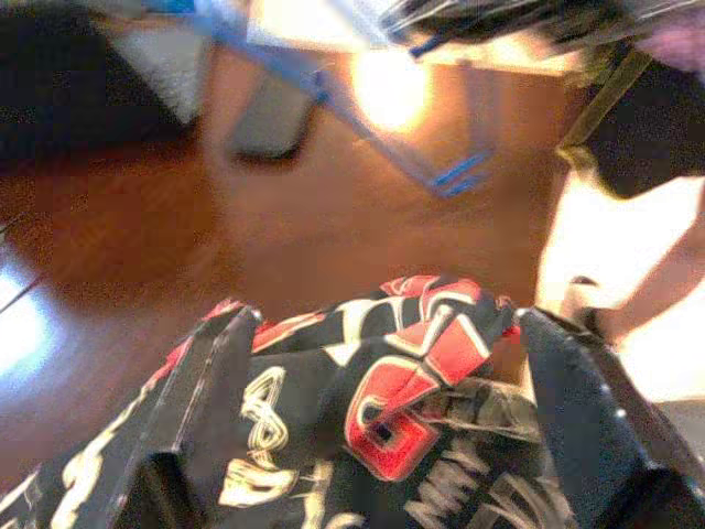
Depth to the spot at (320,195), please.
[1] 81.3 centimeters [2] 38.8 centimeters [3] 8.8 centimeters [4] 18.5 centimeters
[2]
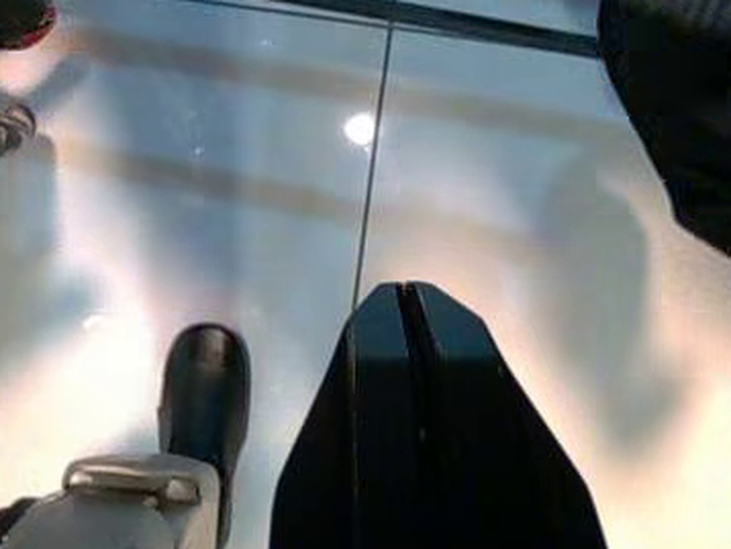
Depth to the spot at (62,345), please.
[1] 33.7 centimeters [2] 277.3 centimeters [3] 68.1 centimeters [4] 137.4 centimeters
[3]
